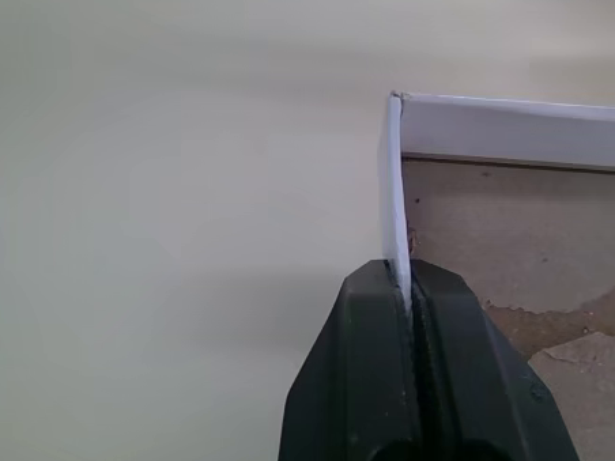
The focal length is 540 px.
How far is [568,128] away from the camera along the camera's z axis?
0.107 meters

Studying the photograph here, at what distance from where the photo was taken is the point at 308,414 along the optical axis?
0.204 feet

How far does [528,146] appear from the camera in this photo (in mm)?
111

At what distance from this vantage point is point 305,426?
2.40 inches

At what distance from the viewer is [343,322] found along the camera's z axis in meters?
0.070

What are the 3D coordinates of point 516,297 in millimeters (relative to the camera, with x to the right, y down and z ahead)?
(41, 13, 103)

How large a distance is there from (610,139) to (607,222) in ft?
0.058

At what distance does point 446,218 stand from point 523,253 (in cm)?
1.7

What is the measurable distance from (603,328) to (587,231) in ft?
0.069

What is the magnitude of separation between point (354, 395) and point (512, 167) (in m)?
0.075

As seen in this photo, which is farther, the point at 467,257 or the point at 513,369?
the point at 467,257

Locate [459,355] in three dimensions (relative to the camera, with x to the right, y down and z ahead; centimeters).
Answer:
(1.8, 1.5, 6.4)

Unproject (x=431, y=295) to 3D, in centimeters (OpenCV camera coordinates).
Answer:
(1.7, 0.9, 7.3)

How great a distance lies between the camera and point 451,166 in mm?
114

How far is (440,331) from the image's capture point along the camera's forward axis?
0.220 feet

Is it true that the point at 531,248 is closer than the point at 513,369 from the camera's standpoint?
No

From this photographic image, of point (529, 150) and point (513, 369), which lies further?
point (529, 150)

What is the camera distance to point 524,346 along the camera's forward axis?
0.325ft

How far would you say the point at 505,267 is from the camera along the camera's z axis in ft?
0.347

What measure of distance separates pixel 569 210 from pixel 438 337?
0.063 m
